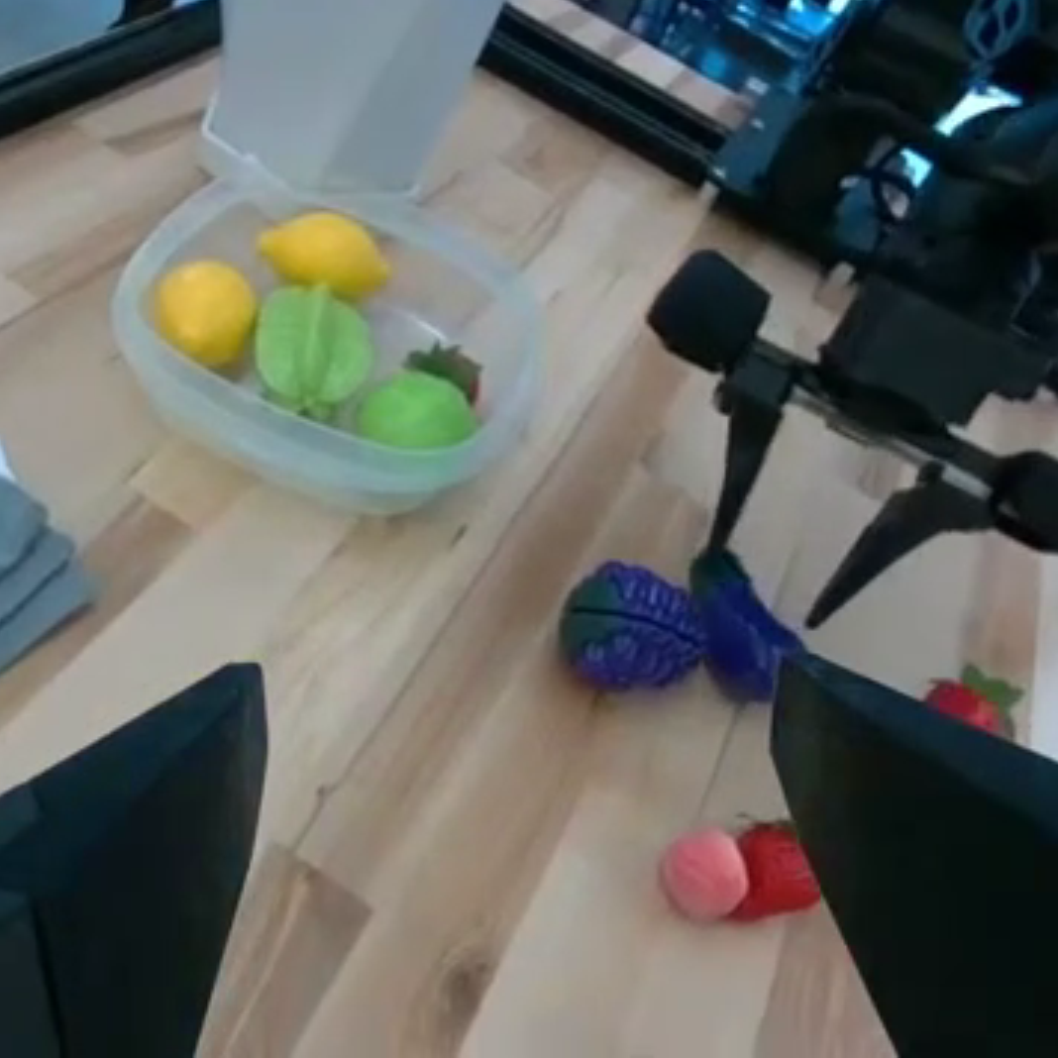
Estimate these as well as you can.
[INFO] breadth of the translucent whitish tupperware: 178 mm
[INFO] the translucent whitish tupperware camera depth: 511 mm
